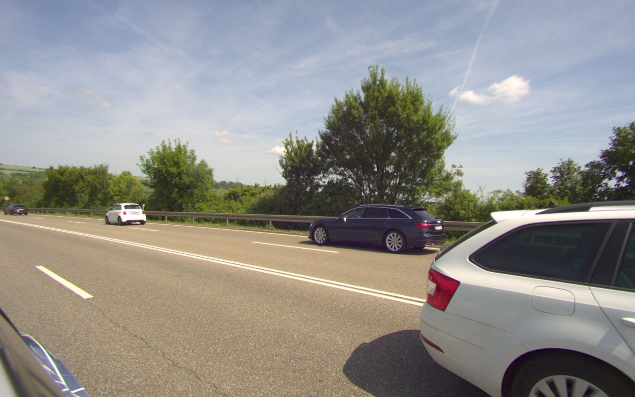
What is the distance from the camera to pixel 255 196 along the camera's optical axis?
24543 mm

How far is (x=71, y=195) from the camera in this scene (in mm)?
49351

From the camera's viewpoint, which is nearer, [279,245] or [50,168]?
[279,245]

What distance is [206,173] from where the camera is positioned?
92.8 ft

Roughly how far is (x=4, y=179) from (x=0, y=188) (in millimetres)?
5778

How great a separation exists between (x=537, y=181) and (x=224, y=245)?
12132mm

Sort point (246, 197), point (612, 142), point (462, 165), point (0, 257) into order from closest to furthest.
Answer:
point (0, 257)
point (612, 142)
point (462, 165)
point (246, 197)

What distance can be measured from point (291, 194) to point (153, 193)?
19955 millimetres

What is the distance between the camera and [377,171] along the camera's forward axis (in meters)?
17.5

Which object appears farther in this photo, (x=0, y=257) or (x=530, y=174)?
(x=530, y=174)

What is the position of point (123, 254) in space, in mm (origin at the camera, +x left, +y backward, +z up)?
(5555, -9691, -1636)

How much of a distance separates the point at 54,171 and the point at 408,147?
55.4 meters

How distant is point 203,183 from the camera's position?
90.5 ft

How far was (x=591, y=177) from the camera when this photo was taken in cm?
1188

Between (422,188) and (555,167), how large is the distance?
5182 millimetres

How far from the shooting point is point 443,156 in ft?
51.2

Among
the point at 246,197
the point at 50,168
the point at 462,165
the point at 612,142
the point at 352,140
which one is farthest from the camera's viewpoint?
the point at 50,168

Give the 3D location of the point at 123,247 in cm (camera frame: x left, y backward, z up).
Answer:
(648, -1129, -168)

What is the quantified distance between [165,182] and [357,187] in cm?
2067

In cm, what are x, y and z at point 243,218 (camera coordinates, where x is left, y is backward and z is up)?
(404, -1930, -121)

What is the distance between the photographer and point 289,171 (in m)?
20.4

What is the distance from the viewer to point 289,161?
782 inches

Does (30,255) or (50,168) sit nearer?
(30,255)
